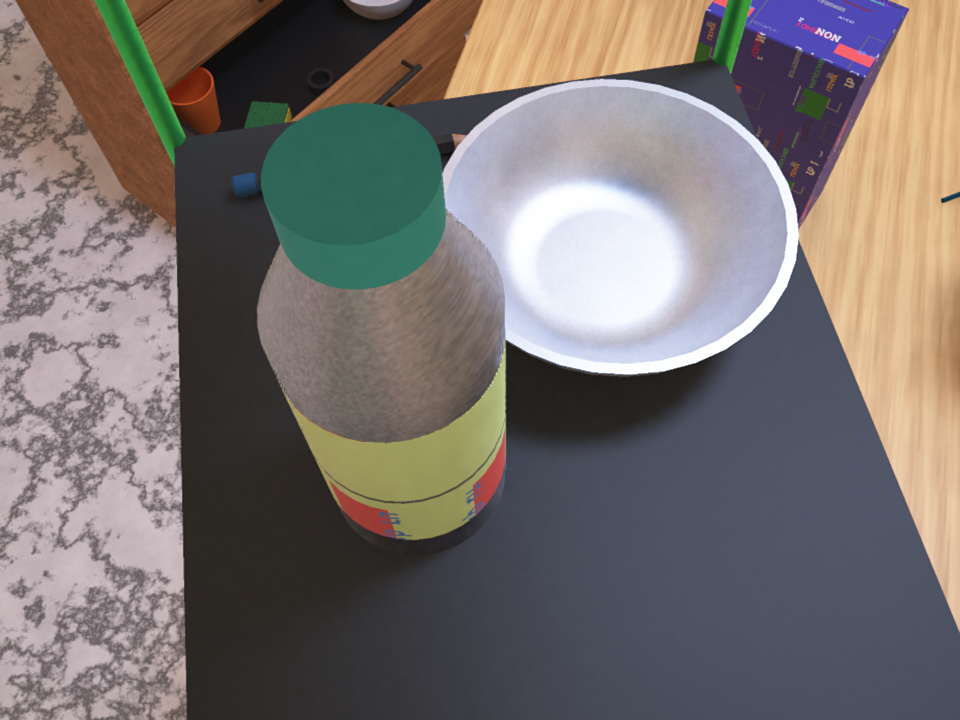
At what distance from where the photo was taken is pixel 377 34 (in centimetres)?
163.7

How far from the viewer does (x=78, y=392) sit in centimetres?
163.2

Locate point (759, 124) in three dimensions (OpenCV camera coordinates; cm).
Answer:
(17.7, -14.9, 59.0)

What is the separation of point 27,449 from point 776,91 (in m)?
1.430

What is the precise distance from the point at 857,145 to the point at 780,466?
0.525 meters

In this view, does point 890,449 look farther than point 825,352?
Yes

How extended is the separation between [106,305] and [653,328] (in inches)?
63.41

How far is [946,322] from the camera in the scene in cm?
64.0

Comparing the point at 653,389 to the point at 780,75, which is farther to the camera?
the point at 780,75

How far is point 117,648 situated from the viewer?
1423mm

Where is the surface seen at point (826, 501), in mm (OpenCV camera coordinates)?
(99, 41, 266)

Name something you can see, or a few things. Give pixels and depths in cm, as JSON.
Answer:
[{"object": "bowl", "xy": [625, 224], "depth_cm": 30.9}]

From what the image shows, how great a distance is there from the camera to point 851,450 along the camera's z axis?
273mm

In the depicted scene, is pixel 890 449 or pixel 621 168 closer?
pixel 621 168

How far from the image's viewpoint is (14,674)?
140.8 cm

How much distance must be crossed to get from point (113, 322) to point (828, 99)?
1450 mm

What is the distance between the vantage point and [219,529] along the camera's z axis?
10.50 inches

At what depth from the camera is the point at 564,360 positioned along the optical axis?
254mm
